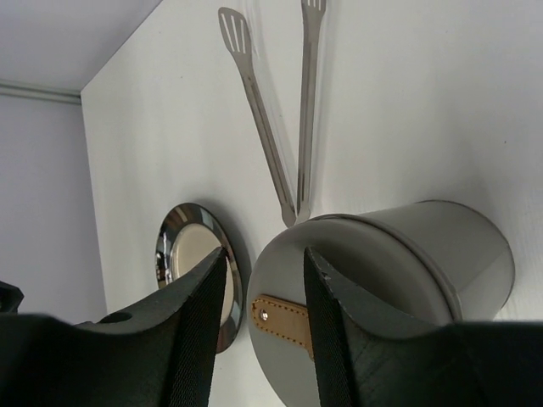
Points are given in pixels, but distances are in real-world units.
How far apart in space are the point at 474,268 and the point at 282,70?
28.7 cm

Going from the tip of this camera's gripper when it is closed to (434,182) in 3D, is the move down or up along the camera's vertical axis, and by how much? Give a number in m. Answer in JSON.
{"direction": "up", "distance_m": 0.040}

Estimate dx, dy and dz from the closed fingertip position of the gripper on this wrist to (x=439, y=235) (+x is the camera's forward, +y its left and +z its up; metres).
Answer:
(0.035, -0.097, 0.004)

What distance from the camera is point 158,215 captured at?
601 millimetres

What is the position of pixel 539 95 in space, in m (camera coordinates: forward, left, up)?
(0.221, -0.180, 0.075)

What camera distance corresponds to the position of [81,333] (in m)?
0.040

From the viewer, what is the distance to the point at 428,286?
0.463ft

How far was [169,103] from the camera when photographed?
54.8 cm

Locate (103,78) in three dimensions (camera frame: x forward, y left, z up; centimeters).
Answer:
(73.6, 37.4, 28.6)

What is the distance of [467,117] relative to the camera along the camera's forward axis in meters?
0.251

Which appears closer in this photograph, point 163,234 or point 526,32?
point 526,32

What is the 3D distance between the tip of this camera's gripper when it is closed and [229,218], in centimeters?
31.4

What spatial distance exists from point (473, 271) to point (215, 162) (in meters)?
0.364

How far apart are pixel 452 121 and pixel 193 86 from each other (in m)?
0.372

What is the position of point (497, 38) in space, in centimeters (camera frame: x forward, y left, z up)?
(23.5, -16.2, 12.0)

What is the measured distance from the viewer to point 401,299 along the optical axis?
134 millimetres

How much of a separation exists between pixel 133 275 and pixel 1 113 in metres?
0.512

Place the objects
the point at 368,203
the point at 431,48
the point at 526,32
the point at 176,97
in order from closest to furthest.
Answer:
the point at 526,32 → the point at 431,48 → the point at 368,203 → the point at 176,97

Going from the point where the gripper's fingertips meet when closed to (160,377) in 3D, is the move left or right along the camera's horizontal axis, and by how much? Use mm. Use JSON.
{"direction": "left", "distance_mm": 16}

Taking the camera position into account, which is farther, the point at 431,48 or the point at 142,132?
the point at 142,132

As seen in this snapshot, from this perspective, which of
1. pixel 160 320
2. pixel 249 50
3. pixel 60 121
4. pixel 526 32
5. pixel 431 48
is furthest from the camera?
pixel 60 121

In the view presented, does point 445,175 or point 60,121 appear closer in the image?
point 445,175

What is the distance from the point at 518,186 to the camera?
0.233 metres

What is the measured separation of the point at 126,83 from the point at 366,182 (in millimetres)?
556

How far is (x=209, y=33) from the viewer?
1.521 feet

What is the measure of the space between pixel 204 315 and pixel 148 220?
0.574 meters

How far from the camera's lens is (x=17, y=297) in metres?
0.320
